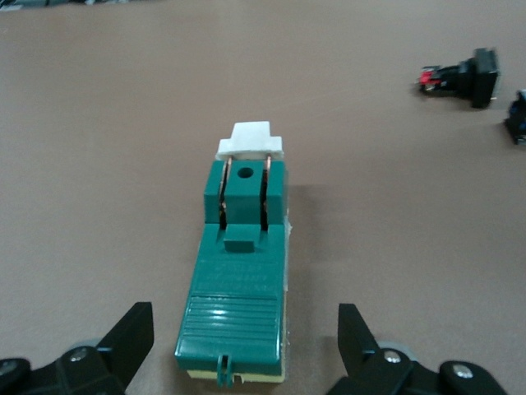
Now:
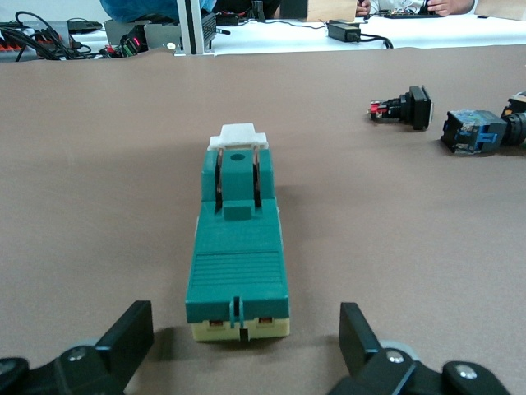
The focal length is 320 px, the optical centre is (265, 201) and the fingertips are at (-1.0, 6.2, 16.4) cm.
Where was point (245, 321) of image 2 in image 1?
[236, 372]
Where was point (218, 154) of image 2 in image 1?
[226, 163]
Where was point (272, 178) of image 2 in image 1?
[281, 202]
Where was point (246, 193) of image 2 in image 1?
[252, 218]
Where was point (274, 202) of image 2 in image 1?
[284, 228]
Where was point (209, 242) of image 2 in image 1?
[205, 280]
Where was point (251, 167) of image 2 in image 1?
[259, 190]
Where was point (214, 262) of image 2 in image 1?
[208, 306]
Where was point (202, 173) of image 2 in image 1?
[205, 193]
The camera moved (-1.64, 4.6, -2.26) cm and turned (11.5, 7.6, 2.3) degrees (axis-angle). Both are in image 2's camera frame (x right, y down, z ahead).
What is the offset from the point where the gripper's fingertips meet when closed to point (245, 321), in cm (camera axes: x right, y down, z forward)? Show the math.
In image 1: (236, 372)
Lens distortion: small
Without the rotation = (236, 372) rotated by (-11.5, -7.6, -2.3) degrees = (194, 473)
Shift in y = 473 - 321 = 152 px
Pixels from centre = 473 - 201 = 272 px
Depth = (focal length · move down - pixels from centre · move ahead) / shift = (320 · 4.6 - 272 · (-2.26)) / 152 = (1472 - (-614.72)) / 152 = 2086.72 / 152 = 13.7 cm
Right of the camera = (x - centre x) · depth / focal length = (245 - 265) · 13.7 / 320 = -0.9 cm
Down from the camera = (y - centre y) · depth / focal length = (321 - 201) · 13.7 / 320 = 5.1 cm
Offset = (right, down, depth) - fingertips = (-0.9, 5.1, 13.7) - (-1.0, 6.2, 16.4) = (0.1, -1.1, -2.7) cm
Between the fingers? maybe
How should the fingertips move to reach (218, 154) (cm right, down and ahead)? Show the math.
In image 1: (226, 163)
Lens distortion: small
Without the rotation = (226, 163) rotated by (-11.5, -7.6, -2.3) degrees = (182, 230)
Shift in y = 230 - 154 = 76 px
Pixels from centre = 230 - 201 = 29 px
Depth = (focal length · move down - pixels from centre · move ahead) / shift = (320 · 4.6 - 29 · (-2.26)) / 76 = (1472 - (-65.54)) / 76 = 1537.54 / 76 = 20.2 cm
Right of the camera = (x - centre x) · depth / focal length = (218 - 265) · 20.2 / 320 = -3.0 cm
Down from the camera = (y - centre y) · depth / focal length = (154 - 201) · 20.2 / 320 = -3.0 cm
Offset = (right, down, depth) - fingertips = (-3.0, -3.0, 20.2) - (-1.0, 6.2, 16.4) = (-2.0, -9.2, 3.8) cm
Between the fingers? no
